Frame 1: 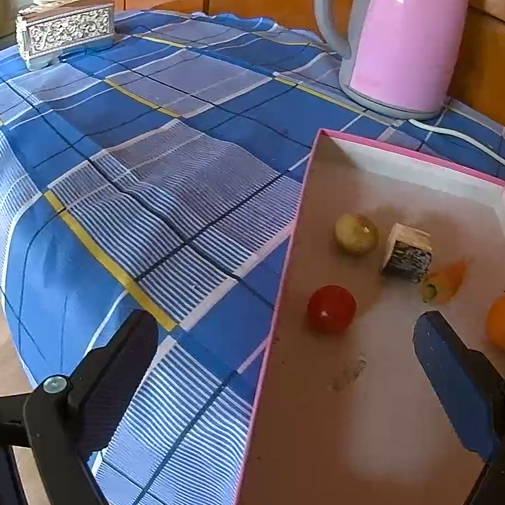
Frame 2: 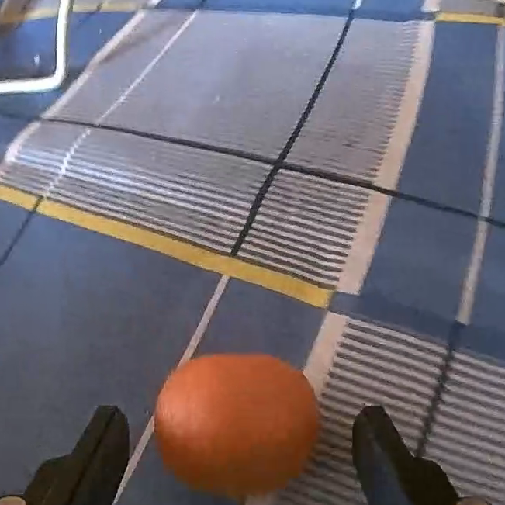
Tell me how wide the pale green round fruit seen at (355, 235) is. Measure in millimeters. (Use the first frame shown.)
29 mm

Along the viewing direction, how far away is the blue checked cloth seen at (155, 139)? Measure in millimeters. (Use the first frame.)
294 mm

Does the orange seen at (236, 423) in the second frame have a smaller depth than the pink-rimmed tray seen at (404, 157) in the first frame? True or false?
True

